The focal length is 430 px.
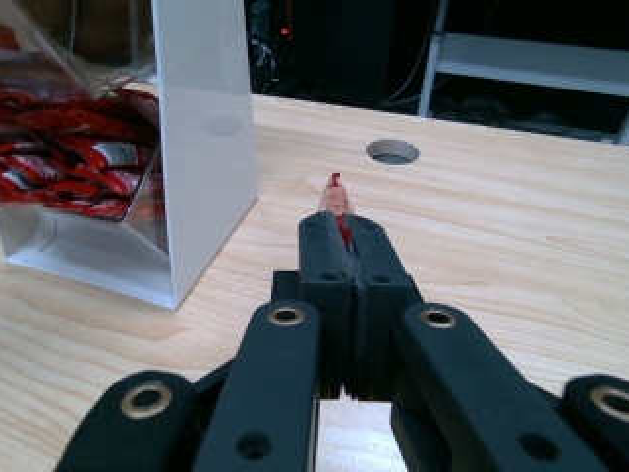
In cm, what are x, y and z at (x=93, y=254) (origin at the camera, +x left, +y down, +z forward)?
(15.3, 1.3, 28.8)

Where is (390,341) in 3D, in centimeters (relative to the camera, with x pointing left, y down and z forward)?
(-1.4, 2.0, 8.1)

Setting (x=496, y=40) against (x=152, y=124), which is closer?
(x=152, y=124)

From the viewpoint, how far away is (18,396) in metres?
0.211

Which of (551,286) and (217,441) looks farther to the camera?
(551,286)

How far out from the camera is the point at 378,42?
4.781 feet

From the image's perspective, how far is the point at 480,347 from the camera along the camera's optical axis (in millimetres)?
66

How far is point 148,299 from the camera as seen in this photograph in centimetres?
25.9

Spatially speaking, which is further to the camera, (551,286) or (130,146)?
(551,286)

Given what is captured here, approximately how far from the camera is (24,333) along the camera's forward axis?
240 millimetres

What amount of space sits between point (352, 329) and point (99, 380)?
0.187m

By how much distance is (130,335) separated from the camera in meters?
0.240

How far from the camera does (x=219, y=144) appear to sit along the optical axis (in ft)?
0.864

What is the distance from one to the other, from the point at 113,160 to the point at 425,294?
7.58 inches

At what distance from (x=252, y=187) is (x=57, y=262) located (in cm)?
14.5

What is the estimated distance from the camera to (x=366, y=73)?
61.42 inches

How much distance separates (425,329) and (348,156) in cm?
34.0
